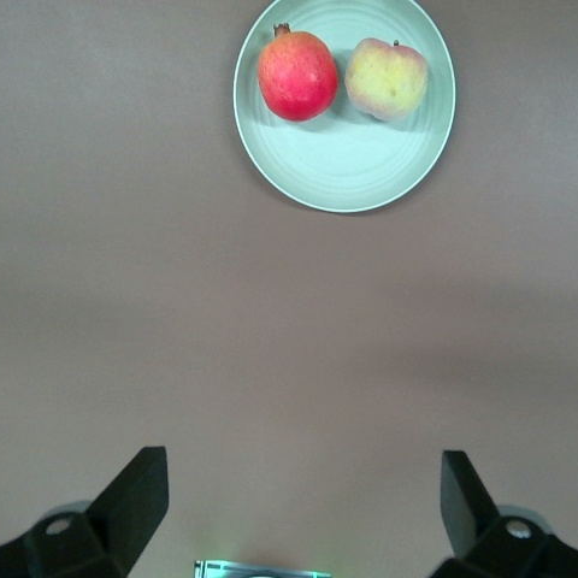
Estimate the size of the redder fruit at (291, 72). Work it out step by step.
True span: about 7.8 cm
Edges: (259, 56), (335, 95)
Span in pixels = sqrt((335 - 259)^2 + (95 - 56)^2) = 85 px
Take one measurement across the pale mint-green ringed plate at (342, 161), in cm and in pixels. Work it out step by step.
True span: about 22.5 cm
Edges: (234, 106), (454, 106)
Span in pixels = 454 - 234 = 220 px
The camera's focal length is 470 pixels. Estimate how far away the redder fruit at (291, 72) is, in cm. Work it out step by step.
Distance from the camera = focal length * true span / span in pixels = 470 * 7.8 / 85 = 43.1 cm
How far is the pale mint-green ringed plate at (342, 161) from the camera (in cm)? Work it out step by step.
Distance from the camera = focal length * true span / span in pixels = 470 * 22.5 / 220 = 48.1 cm
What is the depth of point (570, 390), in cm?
58.7
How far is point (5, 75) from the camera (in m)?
0.48
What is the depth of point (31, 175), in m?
0.51
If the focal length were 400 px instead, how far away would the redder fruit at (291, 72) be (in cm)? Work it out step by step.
Distance from the camera = focal length * true span / span in pixels = 400 * 7.8 / 85 = 36.7 cm
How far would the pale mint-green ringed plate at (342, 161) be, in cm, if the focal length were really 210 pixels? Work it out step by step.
Distance from the camera = focal length * true span / span in pixels = 210 * 22.5 / 220 = 21.5 cm
